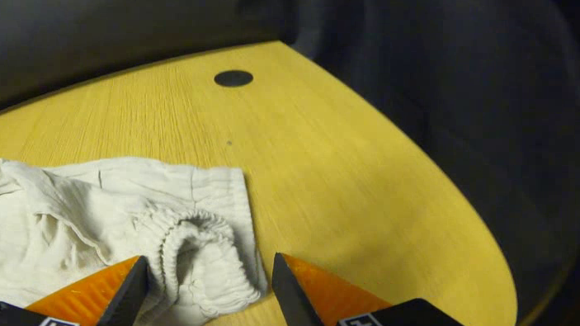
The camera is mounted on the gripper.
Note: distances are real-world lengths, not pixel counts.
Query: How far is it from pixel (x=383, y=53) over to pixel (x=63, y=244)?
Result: Estimated: 0.639 meters.
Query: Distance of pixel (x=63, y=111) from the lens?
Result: Around 0.285 meters.
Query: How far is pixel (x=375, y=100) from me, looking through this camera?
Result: Around 0.552 meters.
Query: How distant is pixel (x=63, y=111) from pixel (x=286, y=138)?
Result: ~0.338 meters
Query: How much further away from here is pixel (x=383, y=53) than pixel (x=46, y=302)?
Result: It's 0.469 meters deeper.
